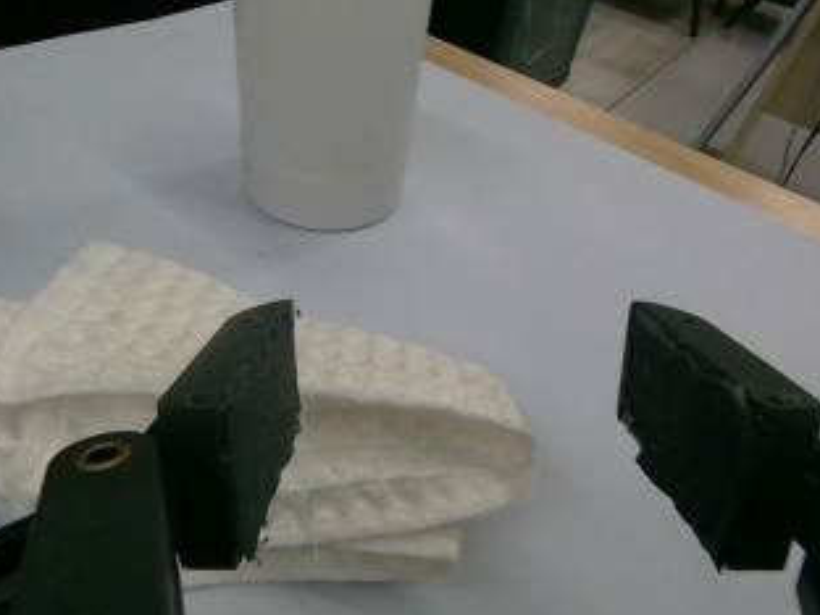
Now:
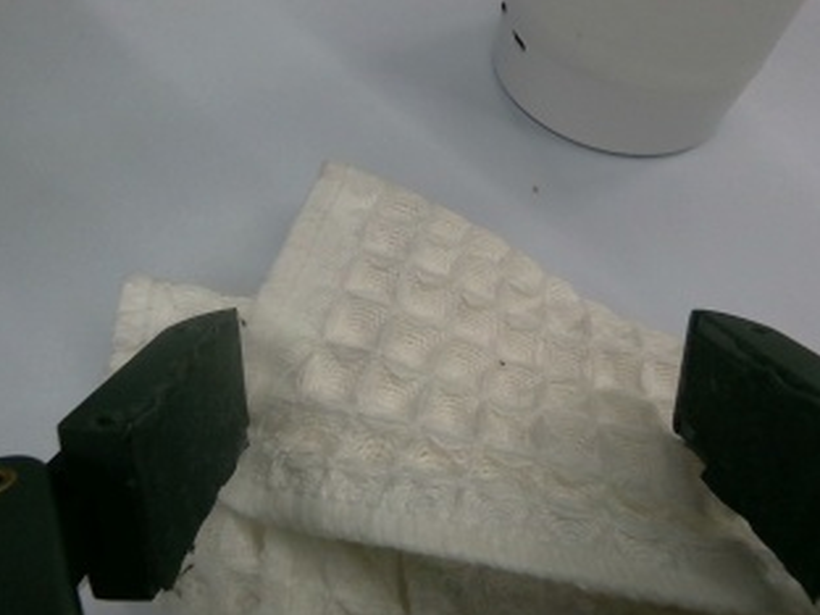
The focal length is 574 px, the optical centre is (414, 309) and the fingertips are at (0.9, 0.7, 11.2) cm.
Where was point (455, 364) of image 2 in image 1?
[157, 332]
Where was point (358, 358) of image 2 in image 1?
[94, 328]
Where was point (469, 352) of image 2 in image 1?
[167, 327]
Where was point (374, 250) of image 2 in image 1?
[113, 281]
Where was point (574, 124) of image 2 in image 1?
[292, 214]
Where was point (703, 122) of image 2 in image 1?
[380, 204]
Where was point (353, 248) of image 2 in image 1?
[100, 280]
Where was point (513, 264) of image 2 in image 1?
[212, 287]
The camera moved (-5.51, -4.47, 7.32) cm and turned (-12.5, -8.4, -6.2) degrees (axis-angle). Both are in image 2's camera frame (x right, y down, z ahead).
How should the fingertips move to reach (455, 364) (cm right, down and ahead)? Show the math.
Match in image 1: (157, 332)
Lens distortion: small
With the camera's turn undone = (157, 332) rotated by (12.5, 8.4, 6.2) degrees = (254, 185)
Disparity in x = 254 - 455 = -201 px
Pixels from centre = 254 - 414 = -160 px
Depth = (focal length · move right - pixels from centre · move ahead) / disparity = (574 · (-5.51) - (-160) · 7.32) / (-201) = (-3162.74 - (-1171.2)) / (-201) = -1991.54 / (-201) = 9.9 cm
Right of the camera = (x - centre x) · depth / focal length = (455 - 414) · 9.9 / 574 = 0.7 cm
Down from the camera = (y - centre y) · depth / focal length = (364 - 309) · 9.9 / 574 = 0.9 cm
Offset = (right, down, depth) - fingertips = (0.7, 0.9, 9.9) - (0.9, 0.7, 11.2) = (-0.2, 0.2, -1.3) cm
Between the fingers? yes
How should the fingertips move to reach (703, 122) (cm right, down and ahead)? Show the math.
Match in image 1: (380, 204)
Lens distortion: small
With the camera's turn undone = (380, 204) rotated by (12.5, 8.4, 6.2) degrees = (485, 68)
Disparity in x = 485 - 703 = -218 px
Pixels from centre = 485 - 414 = 71 px
Depth = (focal length · move right - pixels from centre · move ahead) / disparity = (574 · (-5.51) - 71 · 7.32) / (-218) = (-3162.74 - 519.72) / (-218) = -3682.46 / (-218) = 16.9 cm
Right of the camera = (x - centre x) · depth / focal length = (703 - 414) · 16.9 / 574 = 8.5 cm
Down from the camera = (y - centre y) · depth / focal length = (122 - 309) · 16.9 / 574 = -5.5 cm
Offset = (right, down, depth) - fingertips = (8.5, -5.5, 16.9) - (0.9, 0.7, 11.2) = (7.6, -6.2, 5.7) cm
Between the fingers? no
